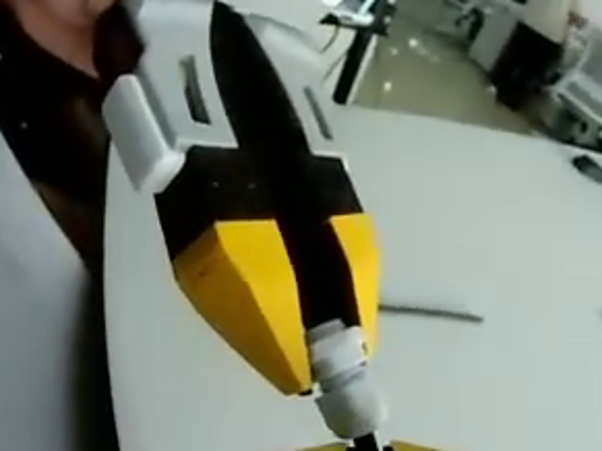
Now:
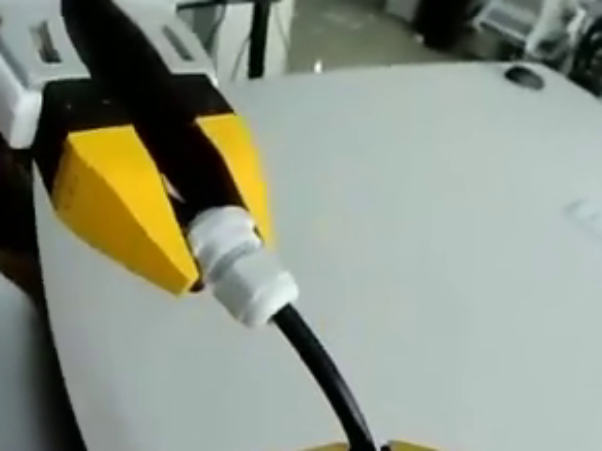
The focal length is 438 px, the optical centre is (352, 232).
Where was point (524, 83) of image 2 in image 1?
[588, 174]
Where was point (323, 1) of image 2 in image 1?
[411, 27]
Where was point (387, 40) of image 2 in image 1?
[463, 83]
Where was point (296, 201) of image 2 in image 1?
hidden
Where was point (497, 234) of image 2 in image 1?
[531, 324]
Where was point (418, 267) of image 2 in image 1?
[456, 340]
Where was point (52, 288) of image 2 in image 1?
[110, 268]
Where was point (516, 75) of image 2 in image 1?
[582, 164]
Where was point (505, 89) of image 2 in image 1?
[570, 177]
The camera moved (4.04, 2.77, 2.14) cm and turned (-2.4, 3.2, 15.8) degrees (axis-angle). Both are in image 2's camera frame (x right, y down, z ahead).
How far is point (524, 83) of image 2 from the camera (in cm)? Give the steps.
In image 1: (588, 174)
Lens distortion: too large to triangulate
Depth ≈ 88.9 cm
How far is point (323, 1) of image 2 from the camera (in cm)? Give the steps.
In image 1: (411, 27)
Lens distortion: too large to triangulate
Depth ≈ 391.7 cm
